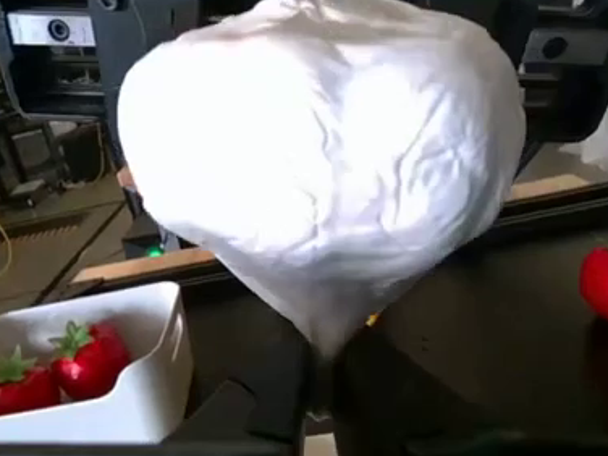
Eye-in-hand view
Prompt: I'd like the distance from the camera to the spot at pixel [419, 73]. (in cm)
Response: approx. 7.7 centimeters

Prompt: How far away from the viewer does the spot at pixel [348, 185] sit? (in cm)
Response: approx. 7.8 centimeters

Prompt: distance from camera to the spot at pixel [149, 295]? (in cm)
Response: approx. 47.6 centimeters

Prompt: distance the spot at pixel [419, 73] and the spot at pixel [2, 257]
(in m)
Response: approx. 4.432 meters

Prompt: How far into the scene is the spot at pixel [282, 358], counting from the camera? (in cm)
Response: approx. 8.0 centimeters

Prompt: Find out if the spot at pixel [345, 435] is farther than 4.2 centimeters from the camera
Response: yep

